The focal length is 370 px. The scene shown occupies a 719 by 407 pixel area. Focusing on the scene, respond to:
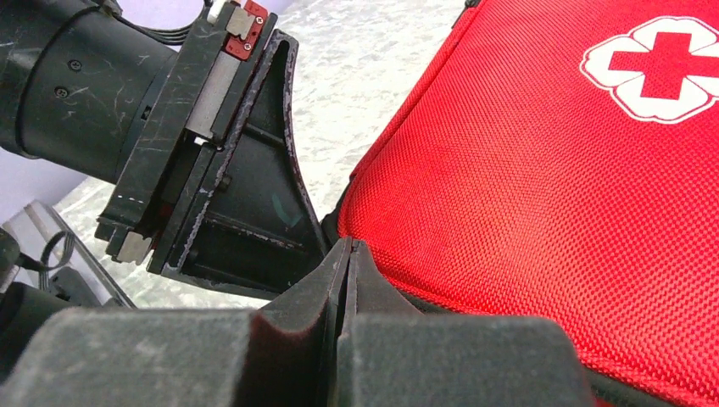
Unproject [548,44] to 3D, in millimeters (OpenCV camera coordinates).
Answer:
(91, -78, 182)

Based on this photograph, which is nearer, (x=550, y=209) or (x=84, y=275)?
(x=550, y=209)

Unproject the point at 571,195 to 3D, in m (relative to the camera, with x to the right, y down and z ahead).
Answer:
(0.073, -0.002, 0.130)

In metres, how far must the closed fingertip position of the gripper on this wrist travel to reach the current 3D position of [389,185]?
0.04

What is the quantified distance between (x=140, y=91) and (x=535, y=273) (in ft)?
0.47

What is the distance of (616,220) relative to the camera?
0.393ft

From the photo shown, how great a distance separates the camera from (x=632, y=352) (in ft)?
0.32

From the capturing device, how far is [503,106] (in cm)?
16.9

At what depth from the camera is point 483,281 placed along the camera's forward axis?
0.13 m

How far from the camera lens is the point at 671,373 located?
92mm

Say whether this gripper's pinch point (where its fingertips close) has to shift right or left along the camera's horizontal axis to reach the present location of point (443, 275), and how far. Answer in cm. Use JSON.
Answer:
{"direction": "right", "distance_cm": 3.4}

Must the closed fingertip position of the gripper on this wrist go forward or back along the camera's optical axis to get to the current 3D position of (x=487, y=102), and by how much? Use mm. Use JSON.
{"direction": "forward", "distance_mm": 25}

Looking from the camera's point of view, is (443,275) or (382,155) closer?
(443,275)

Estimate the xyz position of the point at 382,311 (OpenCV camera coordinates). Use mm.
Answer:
(4, 23, 78)

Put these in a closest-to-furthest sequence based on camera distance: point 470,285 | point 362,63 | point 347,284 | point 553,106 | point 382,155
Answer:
1. point 347,284
2. point 470,285
3. point 553,106
4. point 382,155
5. point 362,63

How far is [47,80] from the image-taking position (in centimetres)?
11.0

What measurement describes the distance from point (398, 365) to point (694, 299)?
113 millimetres

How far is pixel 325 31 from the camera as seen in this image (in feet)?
1.60

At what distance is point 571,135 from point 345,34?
1.266ft

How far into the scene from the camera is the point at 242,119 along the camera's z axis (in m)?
0.13

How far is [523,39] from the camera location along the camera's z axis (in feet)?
0.63

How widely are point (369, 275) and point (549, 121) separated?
107mm

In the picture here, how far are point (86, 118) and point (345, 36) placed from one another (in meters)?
0.40

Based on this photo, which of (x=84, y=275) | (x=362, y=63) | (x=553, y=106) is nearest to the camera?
(x=553, y=106)

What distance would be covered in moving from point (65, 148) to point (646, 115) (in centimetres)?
20.4

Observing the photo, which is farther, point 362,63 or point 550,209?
point 362,63

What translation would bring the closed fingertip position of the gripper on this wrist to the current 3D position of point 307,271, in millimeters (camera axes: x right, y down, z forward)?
(-20, 12, 12)
